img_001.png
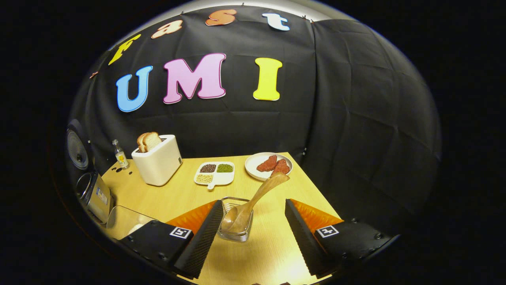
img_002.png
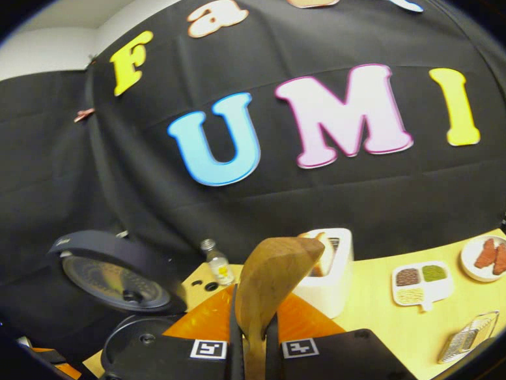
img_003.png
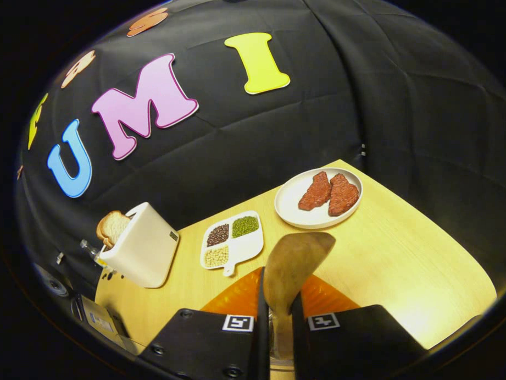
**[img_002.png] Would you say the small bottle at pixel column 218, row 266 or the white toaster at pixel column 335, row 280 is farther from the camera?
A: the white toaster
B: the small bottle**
B

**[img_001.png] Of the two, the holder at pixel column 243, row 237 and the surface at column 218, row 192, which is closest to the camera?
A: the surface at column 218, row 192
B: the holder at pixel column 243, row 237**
B

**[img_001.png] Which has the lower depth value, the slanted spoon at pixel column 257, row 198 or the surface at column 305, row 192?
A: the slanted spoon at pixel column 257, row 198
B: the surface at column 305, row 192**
A

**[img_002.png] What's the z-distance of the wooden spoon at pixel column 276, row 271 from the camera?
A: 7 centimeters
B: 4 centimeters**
A

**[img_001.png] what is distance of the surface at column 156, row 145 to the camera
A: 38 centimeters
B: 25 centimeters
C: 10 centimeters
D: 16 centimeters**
A

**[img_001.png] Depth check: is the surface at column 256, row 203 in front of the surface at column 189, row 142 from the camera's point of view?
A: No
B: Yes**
B

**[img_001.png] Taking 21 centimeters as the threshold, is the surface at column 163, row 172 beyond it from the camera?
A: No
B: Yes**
B

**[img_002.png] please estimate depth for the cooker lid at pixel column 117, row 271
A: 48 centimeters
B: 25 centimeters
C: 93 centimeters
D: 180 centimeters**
B

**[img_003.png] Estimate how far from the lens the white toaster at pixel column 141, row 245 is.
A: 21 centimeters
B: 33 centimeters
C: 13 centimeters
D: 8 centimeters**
B

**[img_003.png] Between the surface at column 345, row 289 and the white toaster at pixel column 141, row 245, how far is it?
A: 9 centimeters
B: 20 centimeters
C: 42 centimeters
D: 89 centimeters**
C

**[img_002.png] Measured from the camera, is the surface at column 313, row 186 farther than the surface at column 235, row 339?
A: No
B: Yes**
B

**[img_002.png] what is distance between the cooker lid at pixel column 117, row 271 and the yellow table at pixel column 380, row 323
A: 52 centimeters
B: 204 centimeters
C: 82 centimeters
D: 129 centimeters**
A

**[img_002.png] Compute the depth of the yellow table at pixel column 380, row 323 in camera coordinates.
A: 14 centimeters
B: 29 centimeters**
B

